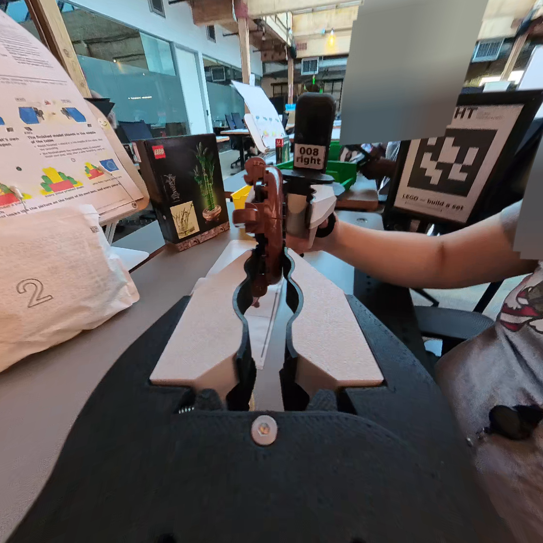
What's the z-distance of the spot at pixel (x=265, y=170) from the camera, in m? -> 0.125 meters
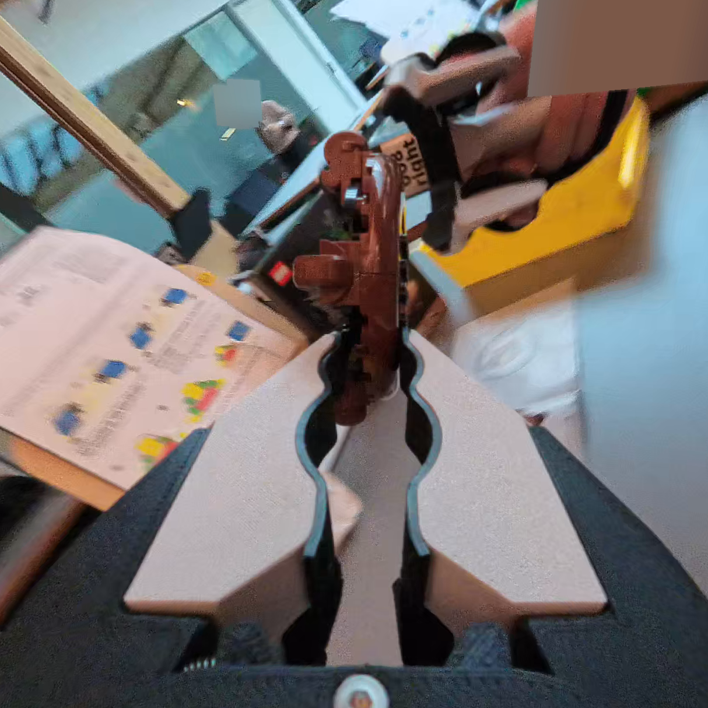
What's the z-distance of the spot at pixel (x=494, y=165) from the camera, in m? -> 0.280 meters
